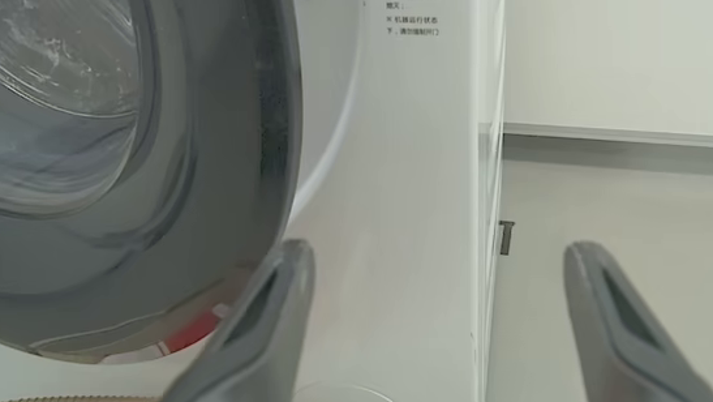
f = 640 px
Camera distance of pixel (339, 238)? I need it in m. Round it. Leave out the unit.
0.40
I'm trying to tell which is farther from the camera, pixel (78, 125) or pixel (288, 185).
pixel (78, 125)
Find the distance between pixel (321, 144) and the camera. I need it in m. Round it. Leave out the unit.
0.38
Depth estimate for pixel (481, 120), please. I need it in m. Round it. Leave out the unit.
0.37
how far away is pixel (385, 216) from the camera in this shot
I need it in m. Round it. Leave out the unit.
0.39
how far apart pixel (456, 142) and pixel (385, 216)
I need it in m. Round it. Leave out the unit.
0.07
